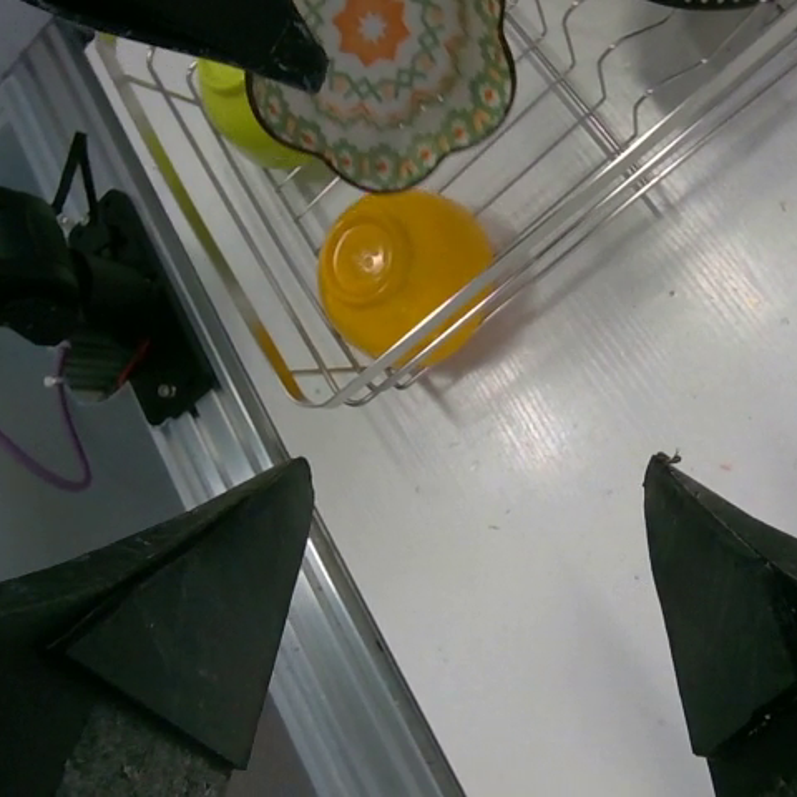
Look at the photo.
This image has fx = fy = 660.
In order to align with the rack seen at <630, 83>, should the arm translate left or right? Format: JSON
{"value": "right"}
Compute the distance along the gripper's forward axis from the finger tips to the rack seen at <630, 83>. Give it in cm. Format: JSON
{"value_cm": 31.5}
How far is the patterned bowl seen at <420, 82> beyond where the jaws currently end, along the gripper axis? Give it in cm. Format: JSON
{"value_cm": 17.9}
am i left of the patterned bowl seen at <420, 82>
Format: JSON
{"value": false}
